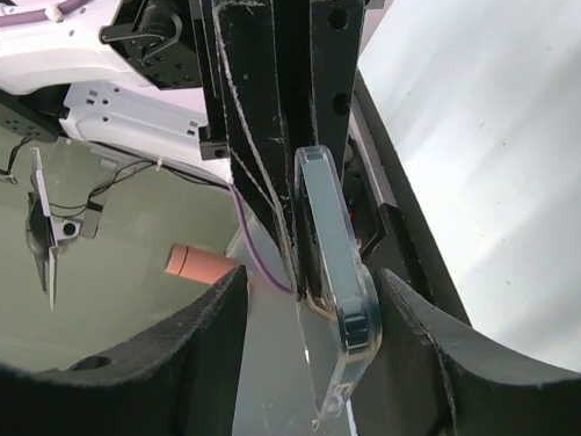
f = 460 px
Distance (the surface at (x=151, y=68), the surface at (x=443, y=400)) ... 29.9 cm
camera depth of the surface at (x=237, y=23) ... 16.5 cm
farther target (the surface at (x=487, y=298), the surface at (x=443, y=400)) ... the surface at (x=487, y=298)
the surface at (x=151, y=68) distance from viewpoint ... 31.0 cm
